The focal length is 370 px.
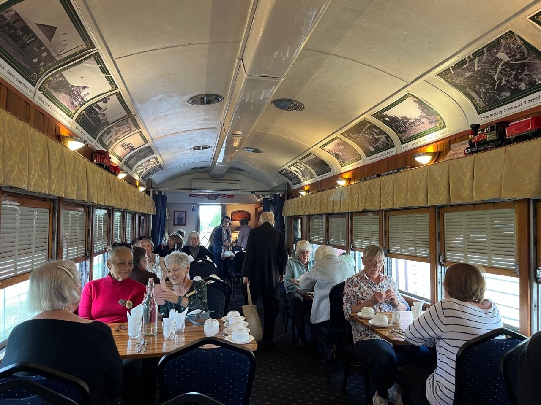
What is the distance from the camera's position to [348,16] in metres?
3.04

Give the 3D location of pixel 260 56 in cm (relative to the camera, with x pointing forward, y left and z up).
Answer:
(337, 9, 132)

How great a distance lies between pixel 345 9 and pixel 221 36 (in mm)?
1202

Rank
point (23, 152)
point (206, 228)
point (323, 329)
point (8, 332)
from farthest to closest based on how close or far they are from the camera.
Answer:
point (206, 228) → point (323, 329) → point (8, 332) → point (23, 152)

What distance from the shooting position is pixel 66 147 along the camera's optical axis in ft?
12.3

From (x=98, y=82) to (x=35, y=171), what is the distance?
1336 mm

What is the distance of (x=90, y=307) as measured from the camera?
9.66 feet

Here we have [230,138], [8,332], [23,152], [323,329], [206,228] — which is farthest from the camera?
[206,228]

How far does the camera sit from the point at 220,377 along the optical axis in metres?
1.75

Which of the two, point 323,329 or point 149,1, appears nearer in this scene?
point 149,1

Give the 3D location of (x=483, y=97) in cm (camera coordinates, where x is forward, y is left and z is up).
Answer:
(358, -204, 101)

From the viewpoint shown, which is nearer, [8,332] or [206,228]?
[8,332]

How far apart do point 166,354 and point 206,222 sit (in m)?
13.9

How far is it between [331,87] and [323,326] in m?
2.80

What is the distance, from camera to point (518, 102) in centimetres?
329

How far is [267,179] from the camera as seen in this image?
41.1 feet

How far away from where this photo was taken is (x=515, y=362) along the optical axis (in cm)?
190

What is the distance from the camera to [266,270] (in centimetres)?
483

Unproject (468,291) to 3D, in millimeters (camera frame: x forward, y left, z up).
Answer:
(2260, -1200, -539)

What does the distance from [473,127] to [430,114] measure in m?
0.70

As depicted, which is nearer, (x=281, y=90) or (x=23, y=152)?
(x=23, y=152)

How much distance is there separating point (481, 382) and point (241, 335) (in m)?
1.43

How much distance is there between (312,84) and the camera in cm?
454
